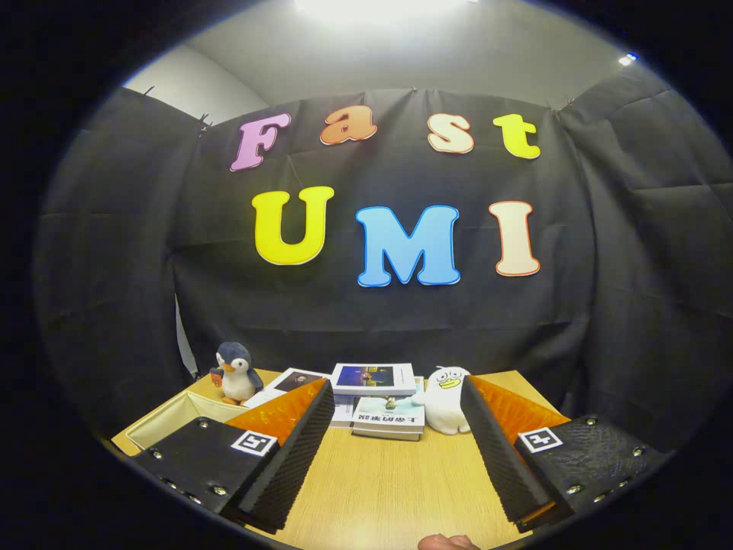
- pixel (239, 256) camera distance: 0.95 m
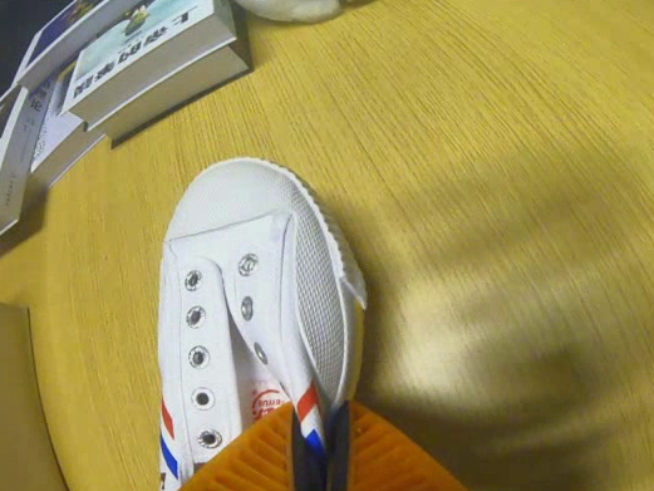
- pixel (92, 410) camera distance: 0.28 m
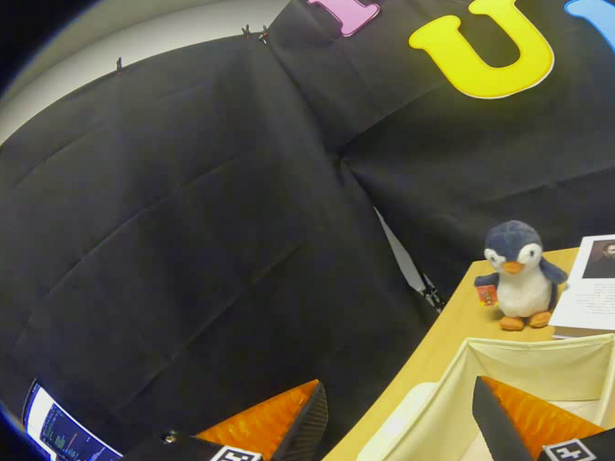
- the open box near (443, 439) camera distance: 0.26 m
